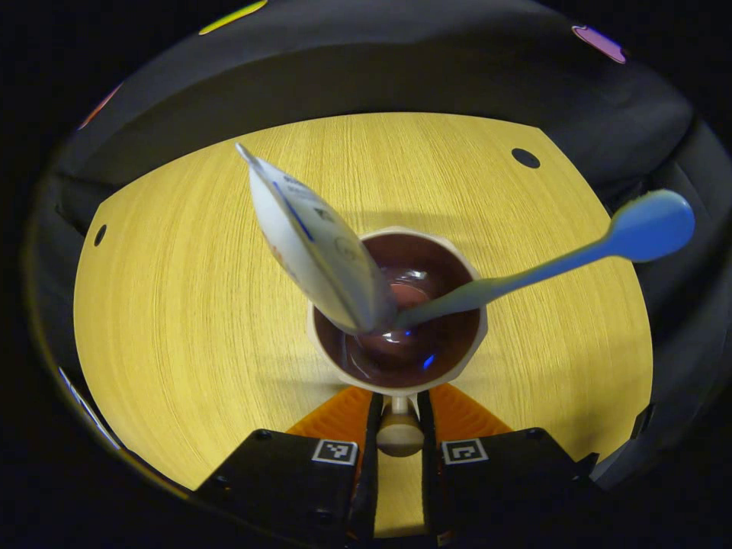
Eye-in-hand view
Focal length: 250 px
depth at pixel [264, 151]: 32.3 centimetres
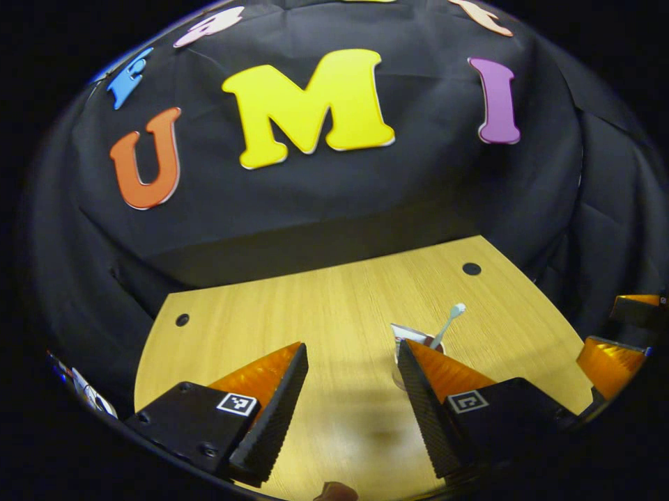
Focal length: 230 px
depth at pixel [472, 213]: 38.7 centimetres
